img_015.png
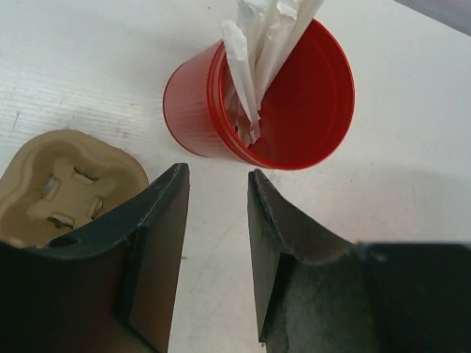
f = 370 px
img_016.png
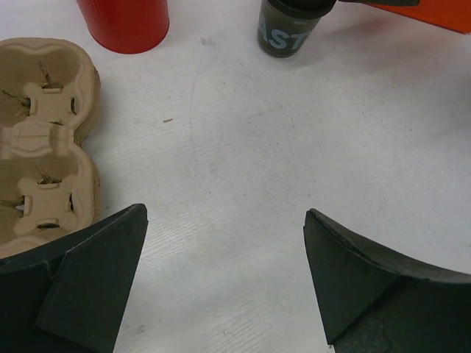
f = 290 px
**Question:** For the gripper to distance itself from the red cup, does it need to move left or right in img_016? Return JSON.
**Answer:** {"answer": "right"}

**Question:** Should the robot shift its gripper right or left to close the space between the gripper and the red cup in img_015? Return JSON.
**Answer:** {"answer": "right"}

